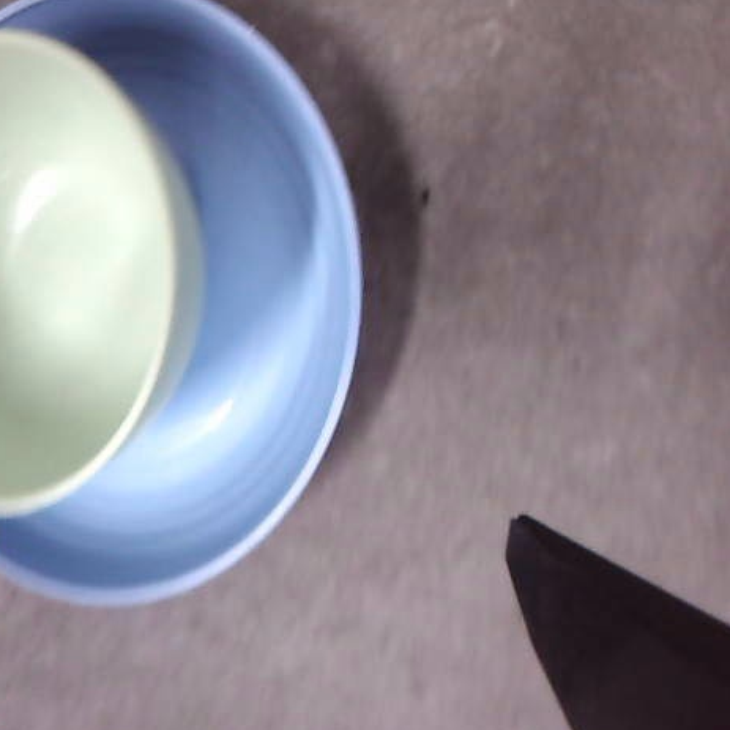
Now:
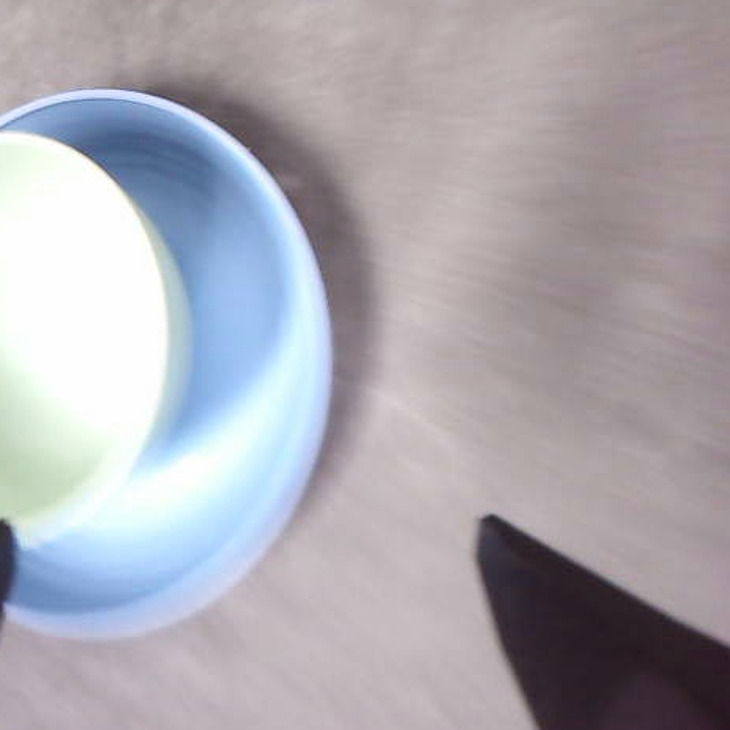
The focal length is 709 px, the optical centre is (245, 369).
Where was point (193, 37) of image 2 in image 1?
out of view
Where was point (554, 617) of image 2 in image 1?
on the gripper
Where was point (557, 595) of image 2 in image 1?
on the gripper
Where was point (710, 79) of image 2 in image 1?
out of view
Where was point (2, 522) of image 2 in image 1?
on the gripper
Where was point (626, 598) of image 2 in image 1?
on the gripper
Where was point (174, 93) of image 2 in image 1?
out of view
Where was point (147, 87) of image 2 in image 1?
out of view
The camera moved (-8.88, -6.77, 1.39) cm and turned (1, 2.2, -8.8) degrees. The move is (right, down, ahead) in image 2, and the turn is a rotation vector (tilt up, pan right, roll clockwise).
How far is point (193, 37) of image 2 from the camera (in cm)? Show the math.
Same point in image 1: out of view, so can't triangulate
Estimated depth ≈ 26.8 cm
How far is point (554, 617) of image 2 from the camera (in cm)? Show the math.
Same point in image 1: it moves with the camera, so can't triangulate
Estimated depth ≈ 9.7 cm
